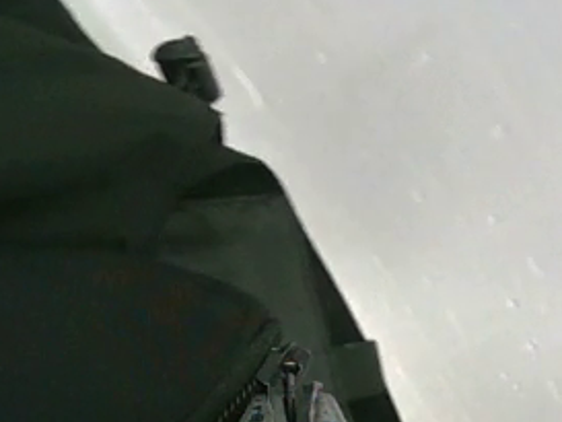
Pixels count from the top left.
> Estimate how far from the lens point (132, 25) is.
0.295 m
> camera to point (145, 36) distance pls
0.296 m
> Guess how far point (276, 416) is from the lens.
0.128 m
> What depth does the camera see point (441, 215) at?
0.287 m
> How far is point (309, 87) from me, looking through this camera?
0.286 m
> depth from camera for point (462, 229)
0.286 m
